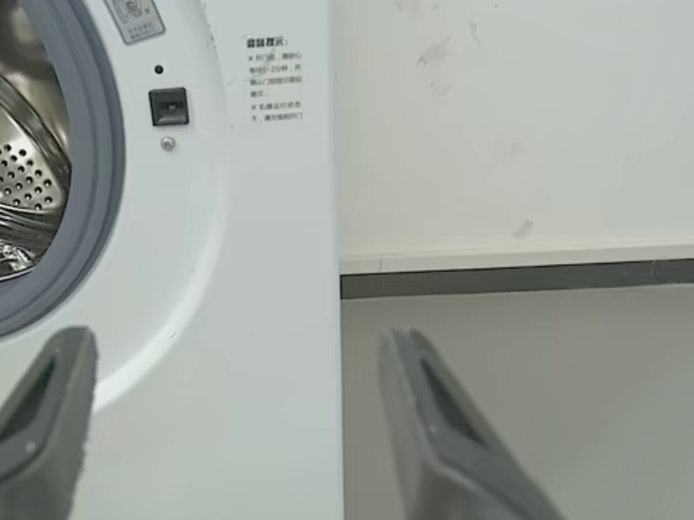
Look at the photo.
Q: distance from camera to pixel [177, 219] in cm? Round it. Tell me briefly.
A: 46 cm or so.
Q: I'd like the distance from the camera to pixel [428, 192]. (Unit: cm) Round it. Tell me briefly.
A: Looks like 109 cm.
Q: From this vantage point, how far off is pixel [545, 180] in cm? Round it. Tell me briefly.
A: Looks like 109 cm.
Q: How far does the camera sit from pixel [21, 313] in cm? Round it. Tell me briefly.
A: Approximately 48 cm.
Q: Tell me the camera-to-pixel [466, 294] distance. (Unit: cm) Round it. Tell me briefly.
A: It's about 117 cm away.
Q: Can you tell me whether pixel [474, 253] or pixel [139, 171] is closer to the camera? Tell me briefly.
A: Pixel [139, 171] is nearer the lens.
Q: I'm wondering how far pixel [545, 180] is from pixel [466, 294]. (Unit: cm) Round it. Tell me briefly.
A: Roughly 21 cm.
